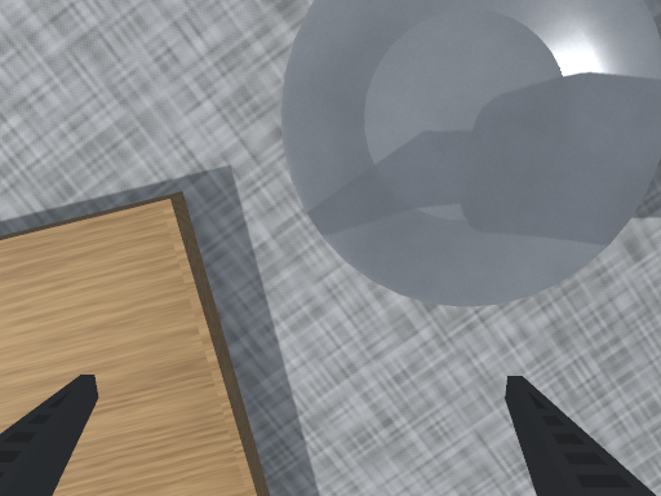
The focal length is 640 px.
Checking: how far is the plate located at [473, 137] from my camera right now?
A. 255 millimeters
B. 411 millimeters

A. 255 millimeters

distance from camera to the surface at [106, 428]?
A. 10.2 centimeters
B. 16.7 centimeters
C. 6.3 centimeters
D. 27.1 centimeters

D. 27.1 centimeters

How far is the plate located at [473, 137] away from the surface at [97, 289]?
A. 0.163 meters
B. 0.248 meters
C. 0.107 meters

A. 0.163 meters

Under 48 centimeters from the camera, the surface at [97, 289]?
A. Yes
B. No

A. Yes

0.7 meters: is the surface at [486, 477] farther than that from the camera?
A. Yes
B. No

B. No

